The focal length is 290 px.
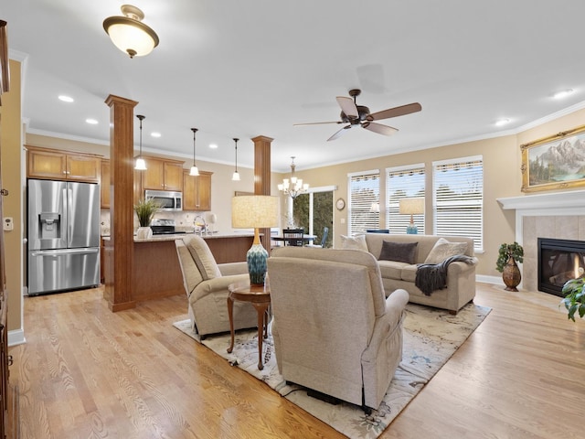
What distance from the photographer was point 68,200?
4.73 meters

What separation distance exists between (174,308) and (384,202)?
16.2 ft

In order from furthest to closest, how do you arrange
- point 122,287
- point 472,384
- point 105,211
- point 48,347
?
point 105,211 > point 122,287 > point 48,347 > point 472,384

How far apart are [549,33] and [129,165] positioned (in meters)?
4.58

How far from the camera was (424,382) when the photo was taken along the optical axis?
212 centimetres

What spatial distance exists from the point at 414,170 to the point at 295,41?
14.9 ft

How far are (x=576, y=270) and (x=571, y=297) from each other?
247cm

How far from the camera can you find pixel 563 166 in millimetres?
4281

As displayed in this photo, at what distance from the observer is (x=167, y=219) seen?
22.0 feet

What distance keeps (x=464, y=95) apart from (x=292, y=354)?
12.3 feet

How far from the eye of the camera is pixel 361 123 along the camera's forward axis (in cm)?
364

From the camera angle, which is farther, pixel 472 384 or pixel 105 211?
pixel 105 211

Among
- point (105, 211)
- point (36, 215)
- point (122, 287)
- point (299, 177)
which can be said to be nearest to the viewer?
point (122, 287)

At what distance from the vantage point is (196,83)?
3.41 m

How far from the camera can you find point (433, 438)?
160 cm

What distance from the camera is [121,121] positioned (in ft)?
12.4

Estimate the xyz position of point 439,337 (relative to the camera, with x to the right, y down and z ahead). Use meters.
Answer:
(1.46, 1.17, 2.92)

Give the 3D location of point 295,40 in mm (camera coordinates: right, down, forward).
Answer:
(28, -1578, 2602)

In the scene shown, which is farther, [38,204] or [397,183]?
[397,183]

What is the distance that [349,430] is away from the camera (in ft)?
5.38

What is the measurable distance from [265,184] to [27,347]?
12.6 ft

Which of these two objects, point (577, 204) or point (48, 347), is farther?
point (577, 204)

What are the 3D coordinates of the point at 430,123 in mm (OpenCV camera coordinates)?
(2215, -1552, 4742)
